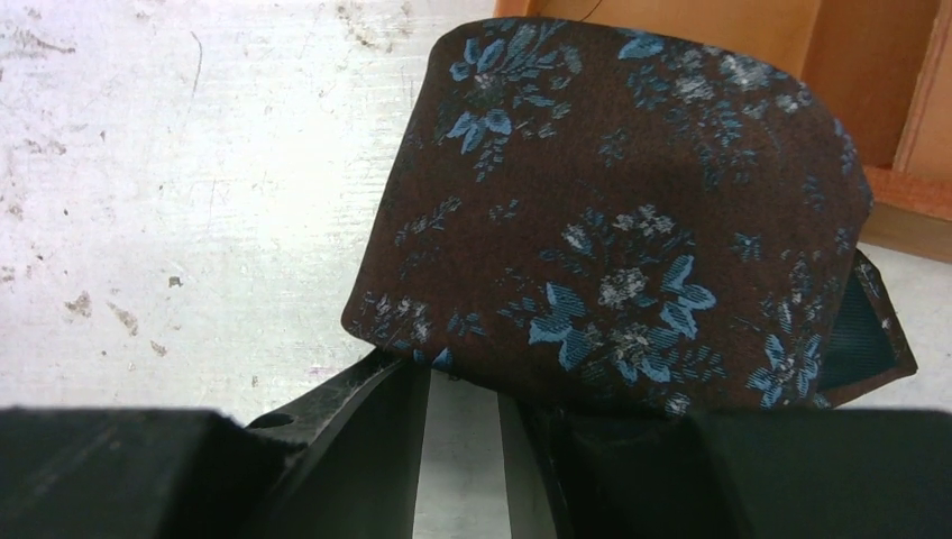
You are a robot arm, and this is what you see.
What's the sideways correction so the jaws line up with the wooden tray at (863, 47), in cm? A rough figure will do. right: 10
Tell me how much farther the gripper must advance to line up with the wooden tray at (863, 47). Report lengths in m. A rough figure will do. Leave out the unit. 0.03
